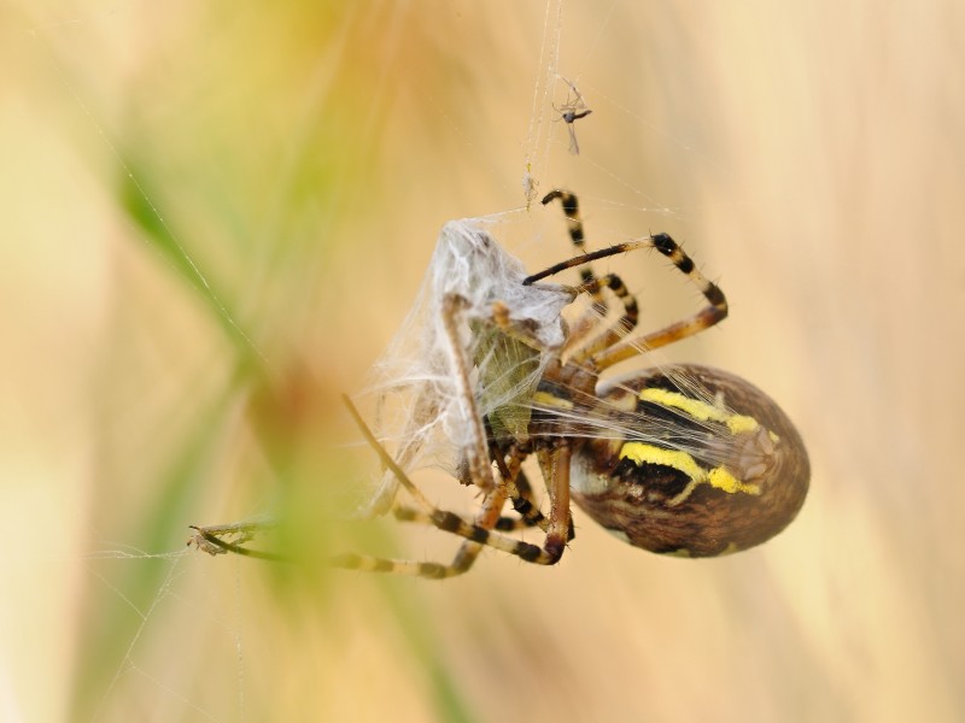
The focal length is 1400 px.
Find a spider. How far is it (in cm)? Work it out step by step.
Position in the image: (585, 422)
Edges: (194, 528), (793, 427)
Size in pixels = sqrt((793 - 194)**2 + (528 - 427)**2) = 607 px
Actual size ~ 3.0 cm
Distance from the camera = focal length * actual size / size in pixels = 1400 * 3.0 / 607 = 6.9 cm
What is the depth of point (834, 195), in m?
0.09
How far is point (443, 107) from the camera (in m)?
0.07
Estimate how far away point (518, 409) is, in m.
0.07
